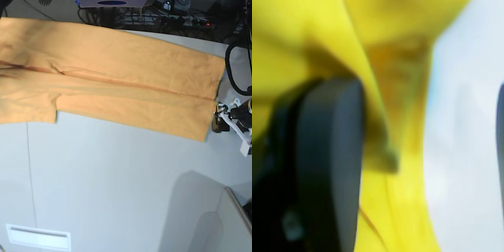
(1) Distance, the surface at [502, 66] to the surface at [492, 232] in m? Round it.
Solution: 0.08 metres
(2) how far away is the surface at [444, 98] from the surface at [449, 190]
(in m) Round it.
Solution: 0.04 metres
(3) Compute the depth of the surface at [446, 177] in camera coordinates. (in m) Round it.
Solution: 0.18 metres
(4) Tell me the depth offset from the surface at [502, 66] to the surface at [492, 232]. (in m) Round it.
Solution: 0.03 metres
(5) depth of the surface at [444, 98]
(in m) Round it.
Solution: 0.17 metres
(6) What's the depth to the surface at [475, 204] in m? Round it.
Solution: 0.19 metres
